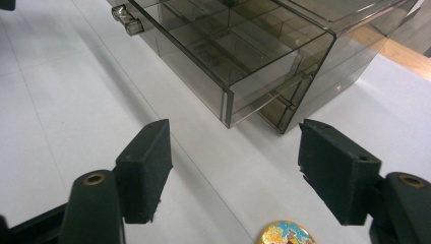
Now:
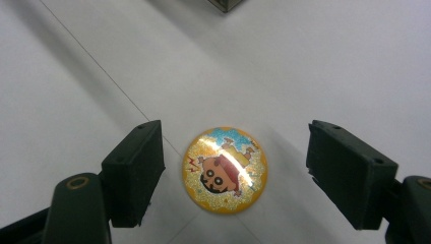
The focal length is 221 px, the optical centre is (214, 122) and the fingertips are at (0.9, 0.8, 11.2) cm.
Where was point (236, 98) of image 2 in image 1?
[292, 198]
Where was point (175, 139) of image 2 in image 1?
[248, 226]
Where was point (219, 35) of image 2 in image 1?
[277, 148]
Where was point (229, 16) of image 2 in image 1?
[283, 137]
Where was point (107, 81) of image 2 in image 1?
[196, 172]
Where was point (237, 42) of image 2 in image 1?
[290, 155]
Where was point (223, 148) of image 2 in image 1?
[288, 238]
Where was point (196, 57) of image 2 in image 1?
[262, 163]
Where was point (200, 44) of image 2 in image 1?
[264, 153]
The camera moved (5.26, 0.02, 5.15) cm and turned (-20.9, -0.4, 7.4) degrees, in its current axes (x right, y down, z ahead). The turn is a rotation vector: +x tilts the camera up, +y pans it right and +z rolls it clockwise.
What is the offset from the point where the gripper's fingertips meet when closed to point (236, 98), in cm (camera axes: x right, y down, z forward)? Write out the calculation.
Match in image 1: (292, 198)
Lens distortion: small
Without the rotation = (292, 198) rotated by (20.9, 0.4, -7.4) degrees = (294, 105)
Parallax in x = 294 − 236 = 58 px
Pixels from centre = 294 − 214 = 80 px
Depth = (focal length × move right − pixels from centre × move ahead) / parallax = (221 × 5.26 − 80 × 5.15) / 58 = (1162.46 − 412) / 58 = 750.46 / 58 = 12.9 cm
Right of the camera = (x − centre x) × depth / focal length = (236 − 214) × 12.9 / 221 = 1.3 cm
Down from the camera = (y − centre y) × depth / focal length = (98 − 122) × 12.9 / 221 = -1.4 cm
Offset = (right, down, depth) − fingertips = (1.3, -1.4, 12.9) − (0.9, 0.8, 11.2) = (0.4, -2.2, 1.7) cm
Between the fingers? no
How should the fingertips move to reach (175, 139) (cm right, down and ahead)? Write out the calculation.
Match in image 1: (248, 226)
Lens distortion: small
Without the rotation = (248, 226) rotated by (20.9, 0.4, -7.4) degrees = (253, 134)
Parallax in x = 253 − 175 = 78 px
Pixels from centre = 253 − 214 = 39 px
Depth = (focal length × move right − pixels from centre × move ahead) / parallax = (221 × 5.26 − 39 × 5.15) / 78 = (1162.46 − 200.85) / 78 = 961.61 / 78 = 12.3 cm
Right of the camera = (x − centre x) × depth / focal length = (175 − 214) × 12.3 / 221 = -2.2 cm
Down from the camera = (y − centre y) × depth / focal length = (139 − 122) × 12.3 / 221 = 0.9 cm
Offset = (right, down, depth) − fingertips = (-2.2, 0.9, 12.3) − (0.9, 0.8, 11.2) = (-3.1, 0.1, 1.1) cm
Between the fingers? maybe
